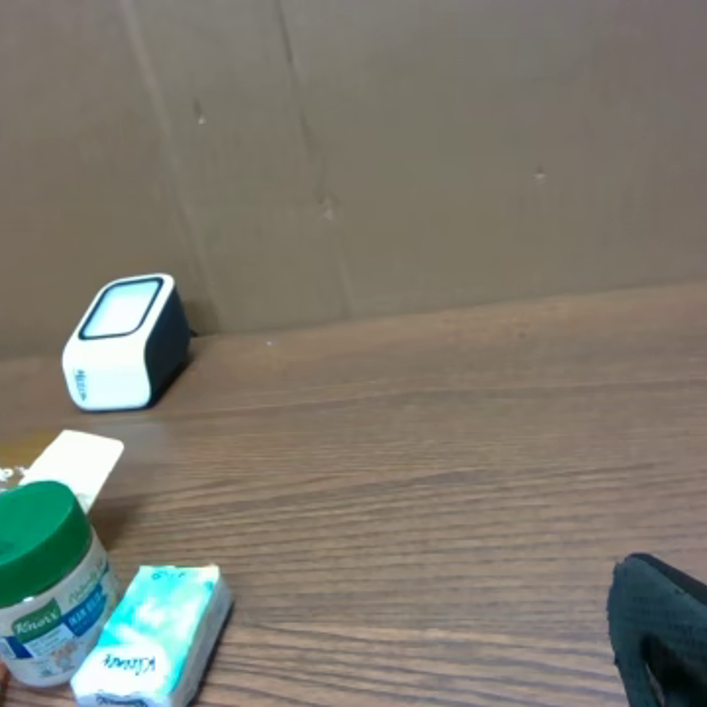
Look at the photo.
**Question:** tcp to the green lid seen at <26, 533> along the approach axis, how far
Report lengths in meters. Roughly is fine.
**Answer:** About 0.17 m along the axis.

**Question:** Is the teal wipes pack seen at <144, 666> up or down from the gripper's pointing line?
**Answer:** Move down.

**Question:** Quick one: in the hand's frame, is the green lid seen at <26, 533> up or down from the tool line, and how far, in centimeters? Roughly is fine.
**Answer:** Shift 13 cm down.

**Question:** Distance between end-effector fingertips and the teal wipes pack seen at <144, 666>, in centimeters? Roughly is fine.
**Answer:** Looks like 23 cm.

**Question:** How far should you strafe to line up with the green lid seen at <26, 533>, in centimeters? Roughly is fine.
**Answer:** 14 cm left, roughly.

